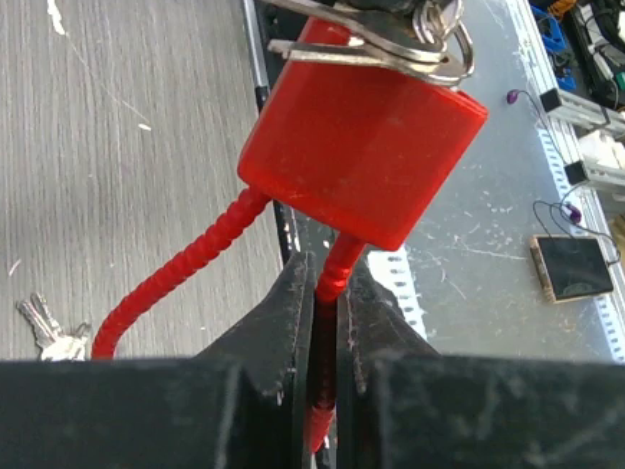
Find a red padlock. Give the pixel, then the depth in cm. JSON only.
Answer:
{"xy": [365, 147], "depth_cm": 9.1}

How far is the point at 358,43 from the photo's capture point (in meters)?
0.08

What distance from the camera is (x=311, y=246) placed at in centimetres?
43.5

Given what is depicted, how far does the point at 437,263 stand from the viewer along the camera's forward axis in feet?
1.72

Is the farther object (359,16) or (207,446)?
(359,16)

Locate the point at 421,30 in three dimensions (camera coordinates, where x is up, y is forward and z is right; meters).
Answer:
(0.033, 0.088, 0.018)

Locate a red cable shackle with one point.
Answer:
(171, 271)

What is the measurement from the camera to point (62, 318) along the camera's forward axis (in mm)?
308

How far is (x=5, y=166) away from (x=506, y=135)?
22.40 inches

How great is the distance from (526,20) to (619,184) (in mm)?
296

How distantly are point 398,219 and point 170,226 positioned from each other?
29.0cm

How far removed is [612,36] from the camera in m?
3.47

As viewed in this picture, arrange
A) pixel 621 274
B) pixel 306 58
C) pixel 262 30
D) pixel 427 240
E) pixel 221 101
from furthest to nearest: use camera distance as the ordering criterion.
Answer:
1. pixel 621 274
2. pixel 427 240
3. pixel 262 30
4. pixel 221 101
5. pixel 306 58

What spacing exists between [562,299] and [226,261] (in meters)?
0.42

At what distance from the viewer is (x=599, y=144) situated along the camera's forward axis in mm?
875

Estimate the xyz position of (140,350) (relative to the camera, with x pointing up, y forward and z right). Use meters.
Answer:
(-0.066, 0.329, -0.098)

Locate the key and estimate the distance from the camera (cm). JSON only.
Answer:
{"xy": [315, 49], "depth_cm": 8.4}

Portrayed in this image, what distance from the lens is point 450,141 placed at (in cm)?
9.2

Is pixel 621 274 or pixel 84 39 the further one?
pixel 621 274

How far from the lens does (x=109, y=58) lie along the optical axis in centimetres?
37.5
